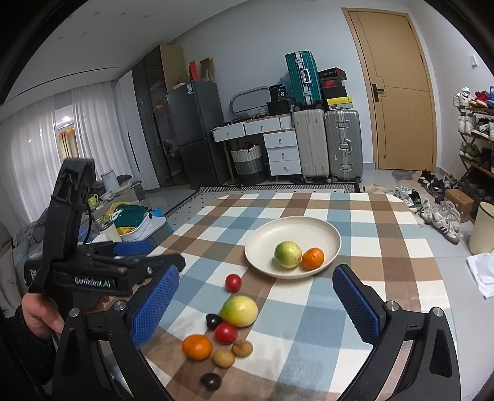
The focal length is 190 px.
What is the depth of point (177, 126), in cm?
217.8
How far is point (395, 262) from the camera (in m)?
0.279
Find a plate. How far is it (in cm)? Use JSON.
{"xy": [309, 233], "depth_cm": 42.1}
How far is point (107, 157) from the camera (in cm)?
259.8
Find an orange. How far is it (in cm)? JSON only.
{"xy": [196, 347], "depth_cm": 19.3}
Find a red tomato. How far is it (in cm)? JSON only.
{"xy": [225, 333], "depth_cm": 21.5}
